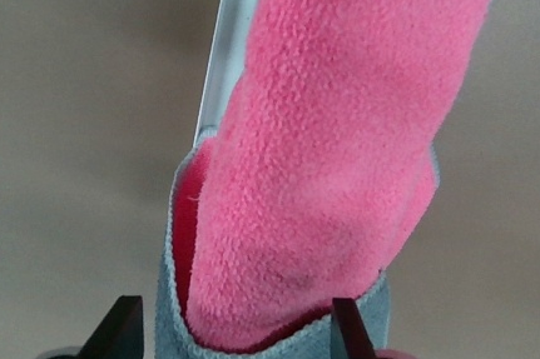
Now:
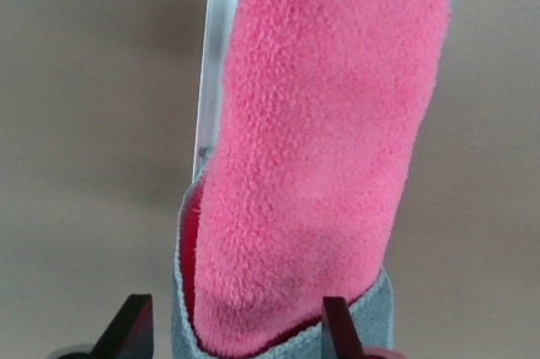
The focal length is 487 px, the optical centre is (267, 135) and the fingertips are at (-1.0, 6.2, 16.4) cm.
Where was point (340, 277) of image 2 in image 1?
[352, 273]
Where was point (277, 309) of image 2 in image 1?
[285, 301]
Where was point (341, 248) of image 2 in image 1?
[359, 245]
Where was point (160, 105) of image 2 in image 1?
[166, 86]
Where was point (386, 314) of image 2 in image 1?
[385, 314]
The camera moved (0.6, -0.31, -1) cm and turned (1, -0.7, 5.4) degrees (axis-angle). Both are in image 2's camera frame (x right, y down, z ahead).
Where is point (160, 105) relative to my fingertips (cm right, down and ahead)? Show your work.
In image 1: (166, 86)
Lens distortion: small
Corrected for the turn = (166, 86) rotated by (-1, 0.7, -5.4) degrees = (169, 104)
Parallax in x = 169 - 160 = 9 px, too small to triangulate
Depth ≈ 26.9 cm
Right of the camera = (x - centre x) * depth / focal length = (160 - 267) * 26.9 / 487 = -5.9 cm
Down from the camera = (y - centre y) * depth / focal length = (105 - 135) * 26.9 / 487 = -1.7 cm
Offset = (right, down, depth) - fingertips = (-5.9, -1.7, 26.9) - (-1.0, 6.2, 16.4) = (-4.9, -7.9, 10.5) cm
Is that point where the fingertips would close? no
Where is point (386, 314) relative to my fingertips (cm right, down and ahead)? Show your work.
In image 1: (385, 314)
Lens distortion: small
Corrected for the turn = (385, 314) rotated by (-1, 0.7, -5.4) degrees = (409, 312)
Parallax in x = 409 - 386 = 23 px
Pixels from centre = 409 - 267 = 142 px
Depth = (focal length * move right - pixels from centre * move ahead) / parallax = (487 * 0.6 - 142 * (-1)) / 23 = (292.2 - (-142)) / 23 = 434.2 / 23 = 18.9 cm
Right of the camera = (x - centre x) * depth / focal length = (386 - 267) * 18.9 / 487 = 4.6 cm
Down from the camera = (y - centre y) * depth / focal length = (314 - 135) * 18.9 / 487 = 6.9 cm
Offset = (right, down, depth) - fingertips = (4.6, 6.9, 18.9) - (-1.0, 6.2, 16.4) = (5.6, 0.7, 2.5) cm
Is that point where the fingertips would close? no
